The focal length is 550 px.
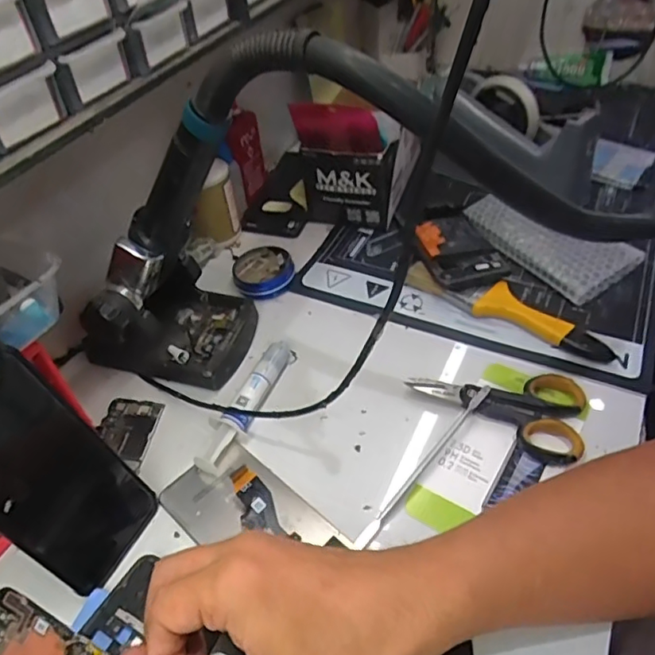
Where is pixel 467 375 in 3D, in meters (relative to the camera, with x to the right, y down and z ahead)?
(0.128, 0.044, 0.507)

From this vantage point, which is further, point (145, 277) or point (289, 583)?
point (145, 277)

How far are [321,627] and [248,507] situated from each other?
6.61 inches

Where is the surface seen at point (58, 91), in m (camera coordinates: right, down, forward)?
(-0.155, -0.136, 0.318)

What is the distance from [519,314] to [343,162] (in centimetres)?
23.9

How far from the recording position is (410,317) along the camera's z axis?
1.733 feet

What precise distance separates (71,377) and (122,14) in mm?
313

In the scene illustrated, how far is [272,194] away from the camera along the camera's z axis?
0.696 metres

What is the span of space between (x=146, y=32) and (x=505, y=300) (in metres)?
0.361

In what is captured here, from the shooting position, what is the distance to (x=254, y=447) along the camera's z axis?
44.3cm

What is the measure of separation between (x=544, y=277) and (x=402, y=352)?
0.527 feet

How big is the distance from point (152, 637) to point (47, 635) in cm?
4.6

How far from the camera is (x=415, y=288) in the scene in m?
0.551

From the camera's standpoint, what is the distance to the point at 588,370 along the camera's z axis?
1.548 ft

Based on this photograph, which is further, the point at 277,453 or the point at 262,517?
the point at 277,453

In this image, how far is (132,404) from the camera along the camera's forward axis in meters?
0.477

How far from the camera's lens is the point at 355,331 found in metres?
0.526

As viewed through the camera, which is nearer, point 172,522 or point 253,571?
point 253,571

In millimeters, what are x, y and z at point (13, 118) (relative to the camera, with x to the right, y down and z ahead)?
(-169, -112, 297)

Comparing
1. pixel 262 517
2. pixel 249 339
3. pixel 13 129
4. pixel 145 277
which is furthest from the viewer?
pixel 249 339

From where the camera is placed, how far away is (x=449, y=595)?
0.841 ft

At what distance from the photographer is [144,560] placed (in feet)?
1.218

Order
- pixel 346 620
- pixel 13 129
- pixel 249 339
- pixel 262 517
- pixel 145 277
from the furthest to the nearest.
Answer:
pixel 249 339
pixel 145 277
pixel 262 517
pixel 13 129
pixel 346 620
